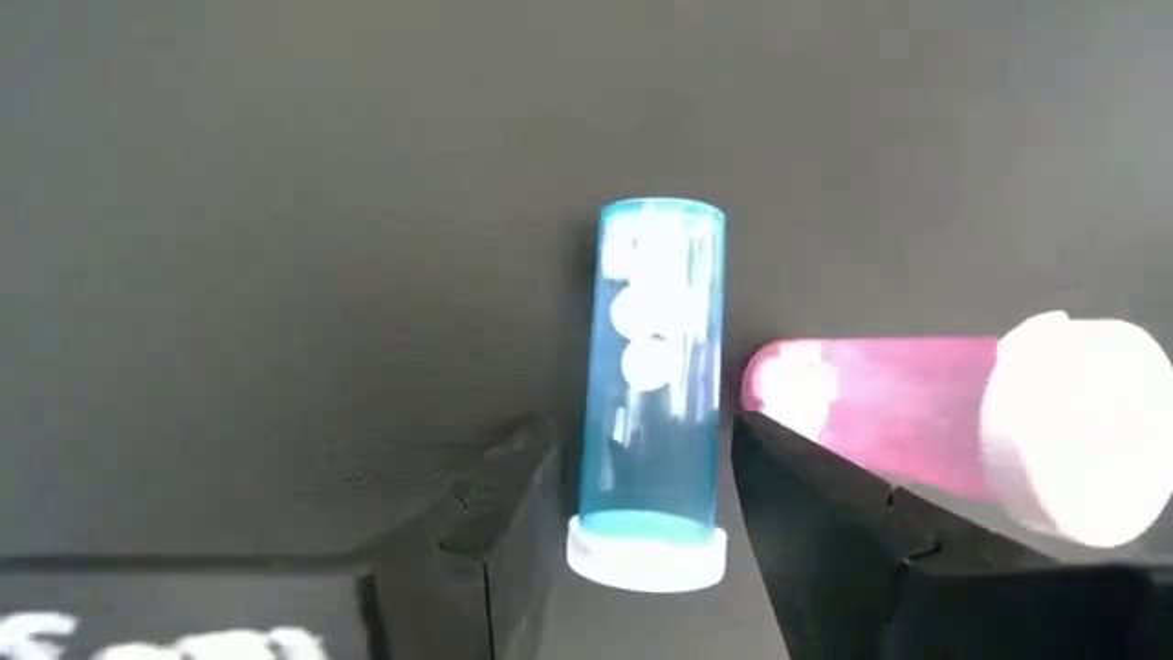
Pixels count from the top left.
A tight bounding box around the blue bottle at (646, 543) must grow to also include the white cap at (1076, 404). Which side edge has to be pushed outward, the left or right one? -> right
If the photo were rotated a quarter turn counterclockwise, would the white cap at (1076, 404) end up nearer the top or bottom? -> top
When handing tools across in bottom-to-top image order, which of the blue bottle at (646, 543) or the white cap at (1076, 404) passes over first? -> the blue bottle
